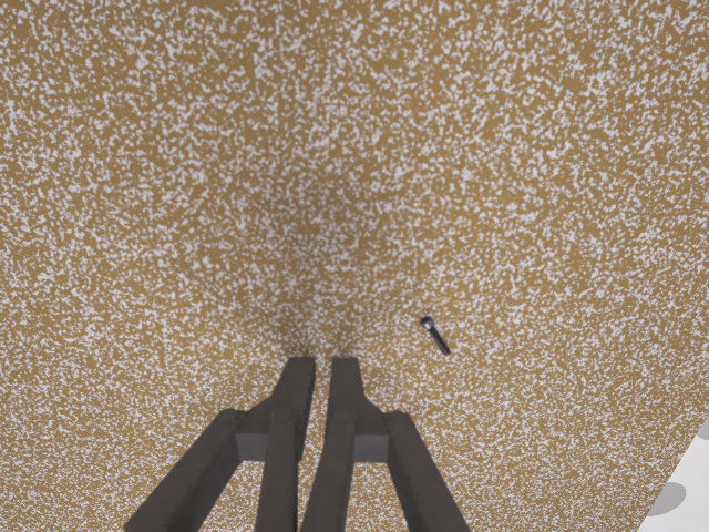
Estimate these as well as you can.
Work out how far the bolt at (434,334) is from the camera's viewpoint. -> 11 cm.
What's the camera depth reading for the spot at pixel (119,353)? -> 11 cm.
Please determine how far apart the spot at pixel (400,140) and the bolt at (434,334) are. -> 6 cm.
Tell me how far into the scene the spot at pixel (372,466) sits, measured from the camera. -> 14 cm.
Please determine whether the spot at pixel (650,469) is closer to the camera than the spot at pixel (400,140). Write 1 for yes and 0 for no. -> 0
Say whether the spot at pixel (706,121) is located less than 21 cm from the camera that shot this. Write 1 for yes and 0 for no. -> 1
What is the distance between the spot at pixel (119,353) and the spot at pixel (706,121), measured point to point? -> 20 cm.
